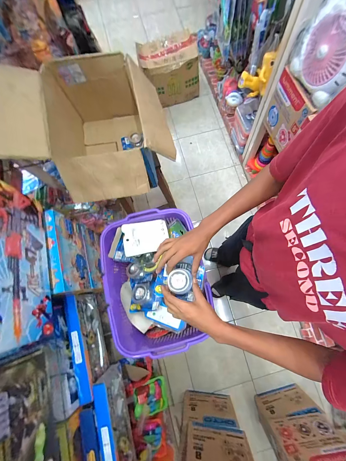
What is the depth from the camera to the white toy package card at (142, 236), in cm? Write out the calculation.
Edge pixels: (123, 241), (168, 235)
Physical size parallel to the image plane ~ 14.5 cm
Apparent size = sqrt((168 - 123)**2 + (241 - 235)**2) = 45 px
Focal length ~ 190 px
Depth = focal length * physical size / apparent size = 190 * 14.5 / 45 = 61.2 cm
